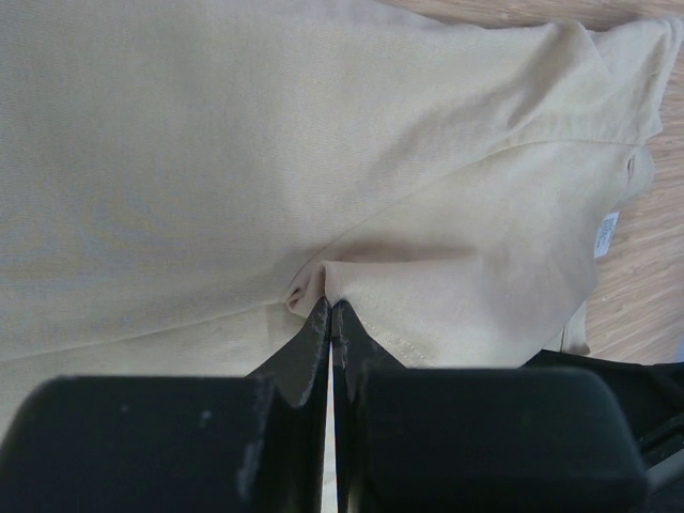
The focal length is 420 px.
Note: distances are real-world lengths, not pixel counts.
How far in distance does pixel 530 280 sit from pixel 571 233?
0.141 ft

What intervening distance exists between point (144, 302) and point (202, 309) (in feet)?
0.065

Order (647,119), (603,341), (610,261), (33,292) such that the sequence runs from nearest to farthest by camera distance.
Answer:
1. (33,292)
2. (647,119)
3. (610,261)
4. (603,341)

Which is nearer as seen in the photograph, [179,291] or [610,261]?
[179,291]

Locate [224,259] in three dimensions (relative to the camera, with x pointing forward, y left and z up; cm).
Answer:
(15.1, 4.3, 0.0)

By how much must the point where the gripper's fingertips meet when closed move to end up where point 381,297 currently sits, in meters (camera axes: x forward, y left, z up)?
(0.018, -0.018, 0.003)

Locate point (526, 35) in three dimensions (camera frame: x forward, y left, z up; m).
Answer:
(0.183, -0.081, 0.098)

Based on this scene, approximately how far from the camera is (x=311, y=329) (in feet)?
0.377

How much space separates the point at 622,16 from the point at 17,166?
0.935 feet

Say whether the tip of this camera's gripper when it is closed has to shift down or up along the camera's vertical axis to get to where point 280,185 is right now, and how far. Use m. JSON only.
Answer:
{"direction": "up", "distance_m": 0.045}

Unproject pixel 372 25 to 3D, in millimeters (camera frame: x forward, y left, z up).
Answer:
(150, -11, 84)

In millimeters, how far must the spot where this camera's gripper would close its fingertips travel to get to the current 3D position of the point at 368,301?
20

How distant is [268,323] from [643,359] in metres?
0.402

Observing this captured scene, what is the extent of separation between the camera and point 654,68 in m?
0.228

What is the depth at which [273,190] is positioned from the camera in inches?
5.97

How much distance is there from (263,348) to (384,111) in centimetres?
10.7

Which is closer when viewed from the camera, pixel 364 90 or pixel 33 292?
pixel 33 292

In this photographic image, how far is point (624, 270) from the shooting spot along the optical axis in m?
0.321

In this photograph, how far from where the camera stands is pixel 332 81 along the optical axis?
0.494 feet

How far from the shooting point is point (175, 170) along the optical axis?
0.134 metres

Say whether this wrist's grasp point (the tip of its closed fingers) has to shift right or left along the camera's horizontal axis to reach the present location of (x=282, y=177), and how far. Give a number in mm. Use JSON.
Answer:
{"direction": "left", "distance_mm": 18}

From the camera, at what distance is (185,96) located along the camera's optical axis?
0.423ft

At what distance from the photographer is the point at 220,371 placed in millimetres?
165

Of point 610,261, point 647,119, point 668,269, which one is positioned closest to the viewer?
point 647,119

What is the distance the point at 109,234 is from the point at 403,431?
0.415 feet

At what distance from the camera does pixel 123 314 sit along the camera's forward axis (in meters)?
0.139
